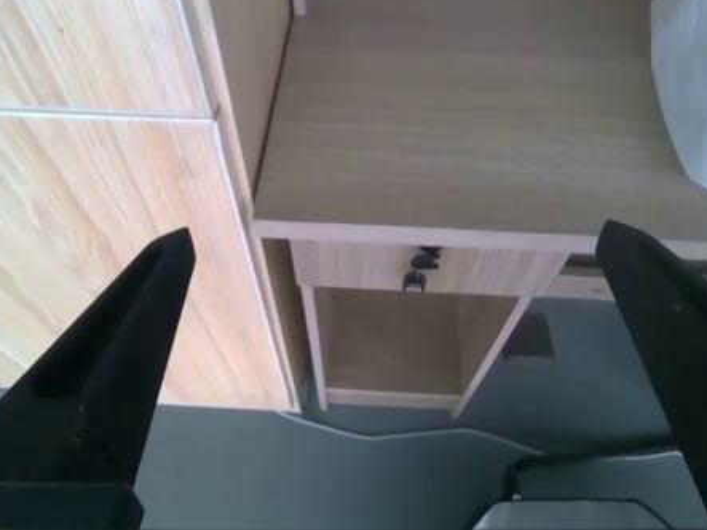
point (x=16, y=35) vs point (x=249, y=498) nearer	point (x=16, y=35)
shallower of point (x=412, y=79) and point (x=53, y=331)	point (x=412, y=79)
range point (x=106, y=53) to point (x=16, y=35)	6 cm
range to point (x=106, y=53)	36 cm
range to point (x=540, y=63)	64 cm
